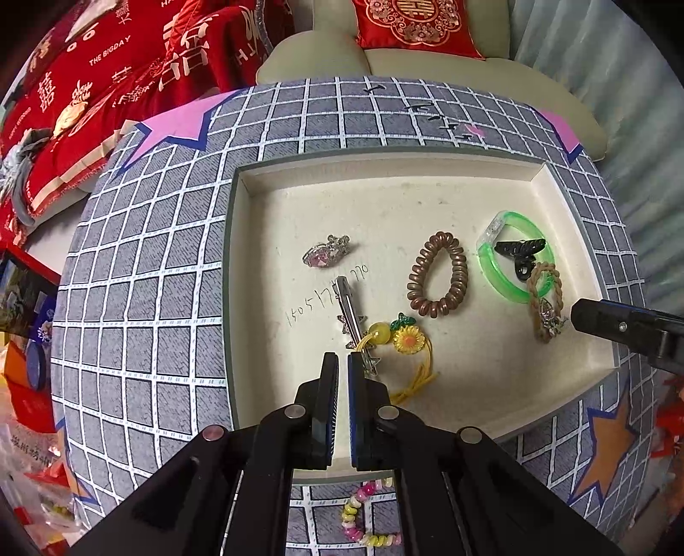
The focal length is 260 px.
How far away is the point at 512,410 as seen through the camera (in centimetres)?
14.9

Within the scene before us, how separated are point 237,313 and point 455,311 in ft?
0.47

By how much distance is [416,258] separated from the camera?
168 millimetres

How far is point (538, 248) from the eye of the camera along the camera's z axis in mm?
153

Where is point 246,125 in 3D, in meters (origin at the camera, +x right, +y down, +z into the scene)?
(-0.110, -0.185, 0.236)

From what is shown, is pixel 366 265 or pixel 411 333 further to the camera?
pixel 366 265

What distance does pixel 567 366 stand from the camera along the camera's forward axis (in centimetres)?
15.8

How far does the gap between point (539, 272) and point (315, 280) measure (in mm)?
164

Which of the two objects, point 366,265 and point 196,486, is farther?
point 366,265

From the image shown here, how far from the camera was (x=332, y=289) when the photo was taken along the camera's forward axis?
175mm

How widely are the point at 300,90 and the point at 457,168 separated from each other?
8.74 inches

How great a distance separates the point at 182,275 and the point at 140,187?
0.494ft

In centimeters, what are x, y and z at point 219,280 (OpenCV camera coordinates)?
(-9.3, -0.9, 18.0)

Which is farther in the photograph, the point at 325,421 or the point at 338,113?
the point at 338,113

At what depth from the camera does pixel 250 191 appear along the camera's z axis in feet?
0.64

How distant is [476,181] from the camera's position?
20.9 cm

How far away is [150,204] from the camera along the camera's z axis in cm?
20.6
